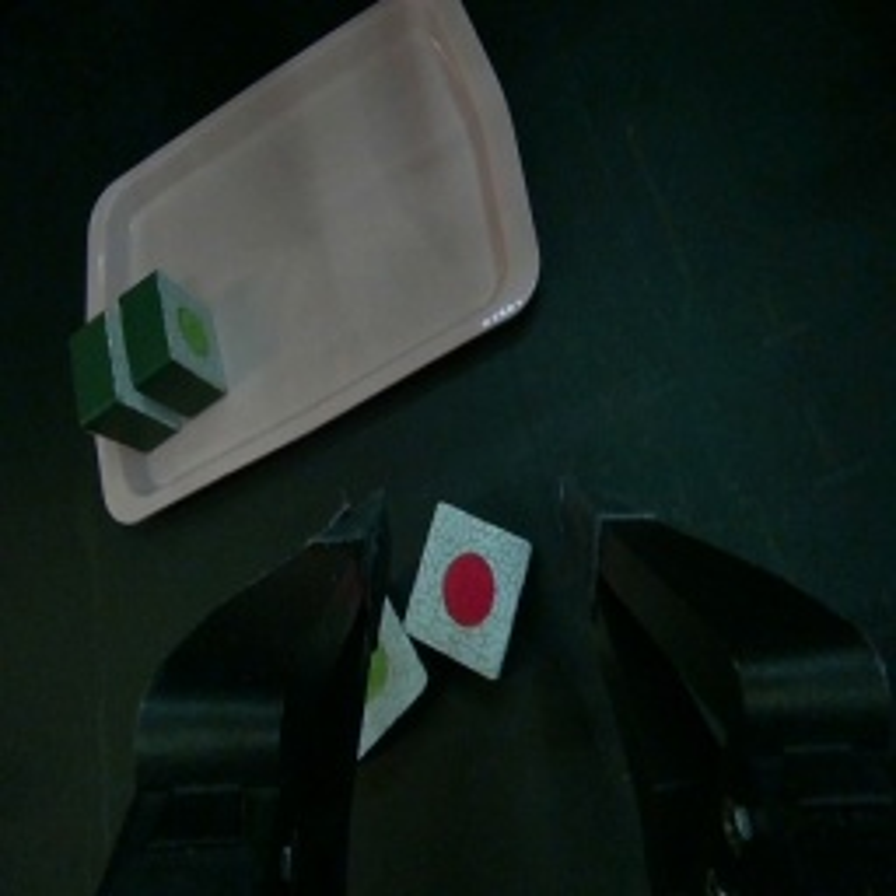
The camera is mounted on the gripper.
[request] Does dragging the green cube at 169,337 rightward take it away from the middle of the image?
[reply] no
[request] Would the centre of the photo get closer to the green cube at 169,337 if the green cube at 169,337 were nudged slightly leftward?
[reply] no
